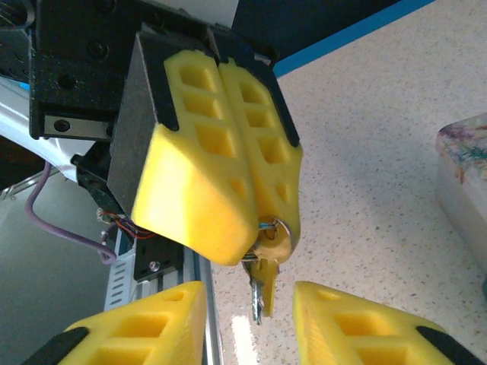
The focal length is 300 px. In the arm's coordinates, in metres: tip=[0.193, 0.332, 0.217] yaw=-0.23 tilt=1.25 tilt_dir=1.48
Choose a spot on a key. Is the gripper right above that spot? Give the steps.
Key: pixel (266, 251)
Going straight down, the gripper lands at: (249, 296)
Offset right in the image ≈ 0.011 m
Offset up in the image ≈ 0.005 m
Image right, in the arm's axes = (cos(yaw), sin(yaw)) = (cos(-0.23), sin(-0.23)) = (0.974, -0.228)
Image up, in the arm's axes = (-sin(yaw), cos(yaw)) = (0.228, 0.974)
Move = offset right · image right + offset up · image up = 0.011 · (0.974, -0.228) + 0.005 · (0.228, 0.974) = (0.012, 0.002) m
New position = tip + move = (0.193, 0.332) + (0.012, 0.002) = (0.205, 0.334) m
Distance to move = √(0.012² + 0.002²) = 0.012 m
Lined up (within 0.02 m)? 0.012 < 0.02, so yes
